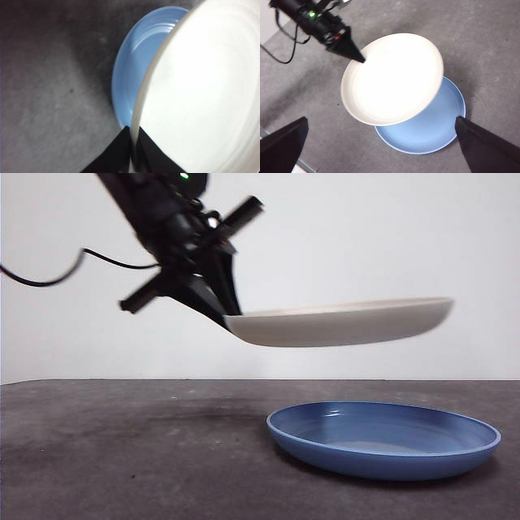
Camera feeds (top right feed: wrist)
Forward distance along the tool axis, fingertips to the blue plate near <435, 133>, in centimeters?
The blue plate near <435, 133> lies ahead of the gripper tips, along the gripper axis, by 23.5 centimeters.
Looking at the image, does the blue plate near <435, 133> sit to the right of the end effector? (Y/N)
Y
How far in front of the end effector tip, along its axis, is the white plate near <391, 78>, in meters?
In the gripper's forward direction, the gap from the tips to the white plate near <391, 78> measures 0.257 meters.
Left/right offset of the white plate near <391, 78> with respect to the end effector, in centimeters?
With respect to the gripper tips, the lateral displacement of the white plate near <391, 78> is 1.9 centimeters to the right.
